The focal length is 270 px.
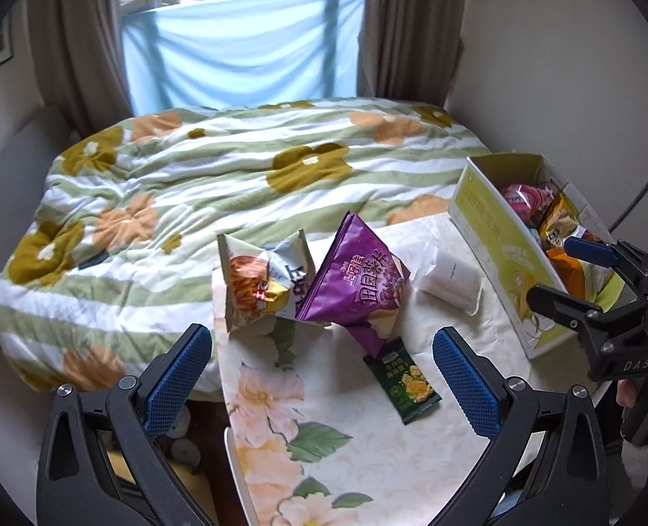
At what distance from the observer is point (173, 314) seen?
1.697ft

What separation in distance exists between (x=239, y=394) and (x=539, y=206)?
0.538 m

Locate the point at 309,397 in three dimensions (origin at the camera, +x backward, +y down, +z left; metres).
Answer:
(-0.270, 0.151, 0.016)

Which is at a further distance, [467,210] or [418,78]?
[418,78]

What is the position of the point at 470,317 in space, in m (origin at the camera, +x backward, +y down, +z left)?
(-0.329, 0.079, -0.207)

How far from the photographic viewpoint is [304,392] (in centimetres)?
27.4

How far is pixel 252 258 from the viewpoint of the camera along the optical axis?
29.2cm

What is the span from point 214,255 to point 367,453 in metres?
0.533

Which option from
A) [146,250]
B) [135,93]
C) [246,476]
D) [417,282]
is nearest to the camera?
[246,476]

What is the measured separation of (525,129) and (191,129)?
140.0cm

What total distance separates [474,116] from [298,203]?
1.145 metres

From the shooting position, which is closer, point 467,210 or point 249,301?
point 249,301

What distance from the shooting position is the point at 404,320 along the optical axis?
1.078 feet

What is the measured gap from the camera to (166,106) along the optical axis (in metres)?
1.068

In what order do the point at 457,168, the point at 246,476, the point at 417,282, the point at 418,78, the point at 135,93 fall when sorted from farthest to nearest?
the point at 418,78, the point at 135,93, the point at 457,168, the point at 417,282, the point at 246,476

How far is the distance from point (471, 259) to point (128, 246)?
0.819 metres

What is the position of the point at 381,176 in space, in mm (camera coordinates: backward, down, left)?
(-767, -262, -176)

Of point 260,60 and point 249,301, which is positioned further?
point 260,60

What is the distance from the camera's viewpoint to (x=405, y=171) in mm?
805

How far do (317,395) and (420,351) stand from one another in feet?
0.446

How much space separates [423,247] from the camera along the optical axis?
0.397 m

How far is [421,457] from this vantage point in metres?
0.227

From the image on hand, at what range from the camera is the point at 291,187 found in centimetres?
72.1
